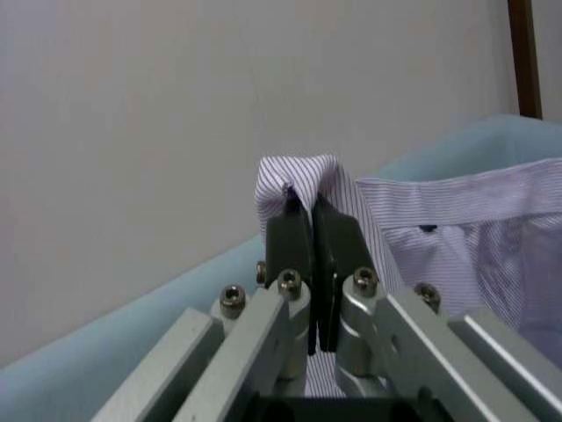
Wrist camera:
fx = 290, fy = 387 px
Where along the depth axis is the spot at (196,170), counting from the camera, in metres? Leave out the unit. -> 0.609
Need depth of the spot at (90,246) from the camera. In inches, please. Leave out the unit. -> 22.4
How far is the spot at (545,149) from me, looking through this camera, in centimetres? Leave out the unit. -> 68.3
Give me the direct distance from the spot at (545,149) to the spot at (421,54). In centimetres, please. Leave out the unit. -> 34.3
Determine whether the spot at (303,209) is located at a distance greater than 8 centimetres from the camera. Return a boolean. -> true
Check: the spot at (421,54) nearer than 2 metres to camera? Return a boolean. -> true
